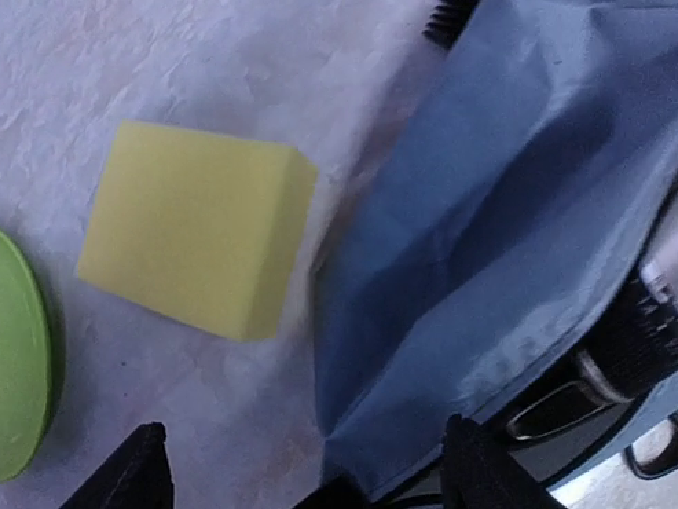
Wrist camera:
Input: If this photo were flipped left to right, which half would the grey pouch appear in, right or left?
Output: Left
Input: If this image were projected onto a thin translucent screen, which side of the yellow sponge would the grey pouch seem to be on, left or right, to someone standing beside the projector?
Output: Right
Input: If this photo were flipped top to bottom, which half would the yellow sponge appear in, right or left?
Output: Left
